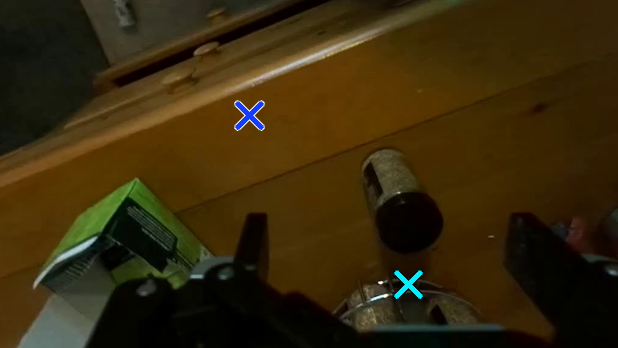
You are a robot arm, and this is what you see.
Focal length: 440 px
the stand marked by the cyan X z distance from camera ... 17.3 in
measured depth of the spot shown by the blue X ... 14.2 in
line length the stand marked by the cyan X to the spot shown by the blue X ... 9.0 in
